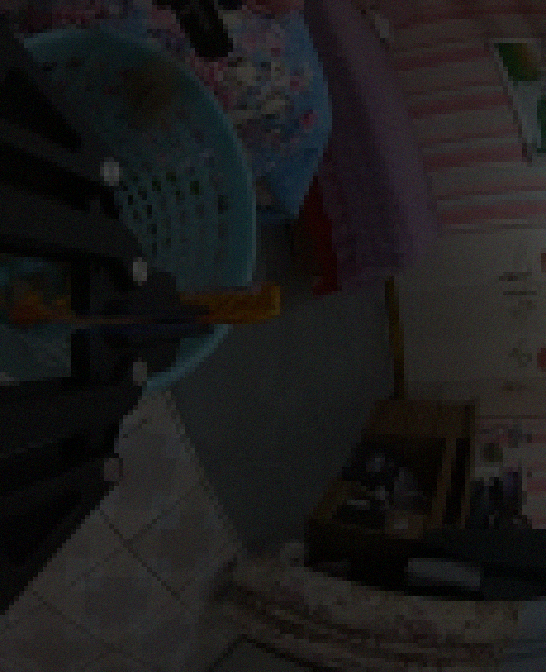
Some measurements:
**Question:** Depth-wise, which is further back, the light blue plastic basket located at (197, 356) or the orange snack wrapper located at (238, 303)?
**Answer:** I'd go with the light blue plastic basket.

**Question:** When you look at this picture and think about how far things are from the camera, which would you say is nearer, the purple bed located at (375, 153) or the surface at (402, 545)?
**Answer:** the purple bed located at (375, 153)

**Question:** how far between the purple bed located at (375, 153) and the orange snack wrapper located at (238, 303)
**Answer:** They're about 987 mm apart.

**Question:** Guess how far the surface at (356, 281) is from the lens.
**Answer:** I'd estimate 1014 mm.

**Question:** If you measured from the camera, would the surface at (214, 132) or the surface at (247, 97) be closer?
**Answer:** The surface at (214, 132) is the nearer one.

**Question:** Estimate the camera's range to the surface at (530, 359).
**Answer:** Close to 1887 mm.

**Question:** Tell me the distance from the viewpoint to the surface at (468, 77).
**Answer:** The depth is 1683 mm.

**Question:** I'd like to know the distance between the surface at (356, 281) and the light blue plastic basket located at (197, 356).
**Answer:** 900 mm

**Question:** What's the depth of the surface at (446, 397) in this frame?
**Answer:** Estimated at 2393 mm.

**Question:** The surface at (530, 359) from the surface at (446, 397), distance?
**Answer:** Straight line: 822 mm.

